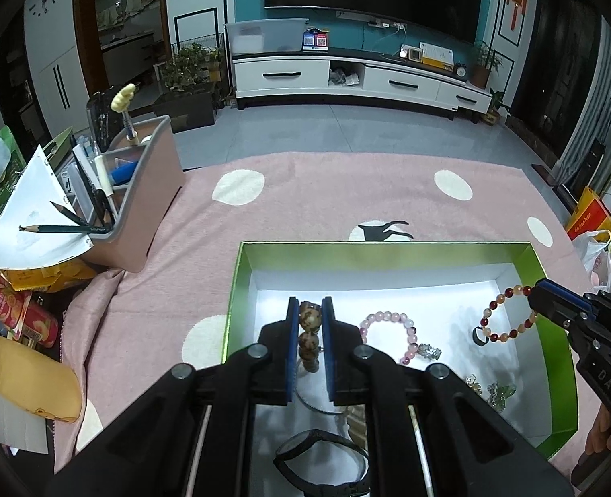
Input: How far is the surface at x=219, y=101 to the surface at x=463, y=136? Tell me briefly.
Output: Close to 1.771 meters.
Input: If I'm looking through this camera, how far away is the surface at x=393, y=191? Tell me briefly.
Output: Looks like 0.313 meters.
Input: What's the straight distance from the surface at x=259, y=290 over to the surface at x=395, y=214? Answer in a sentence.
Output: I'd say 0.184 meters.
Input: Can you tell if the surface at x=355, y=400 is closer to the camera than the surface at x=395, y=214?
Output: Yes.
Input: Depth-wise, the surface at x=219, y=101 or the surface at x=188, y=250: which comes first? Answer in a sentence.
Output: I'd say the surface at x=188, y=250.
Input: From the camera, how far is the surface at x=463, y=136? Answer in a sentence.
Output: It's about 1.423 meters away.
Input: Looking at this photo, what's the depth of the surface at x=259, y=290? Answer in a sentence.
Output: Its depth is about 0.220 meters.
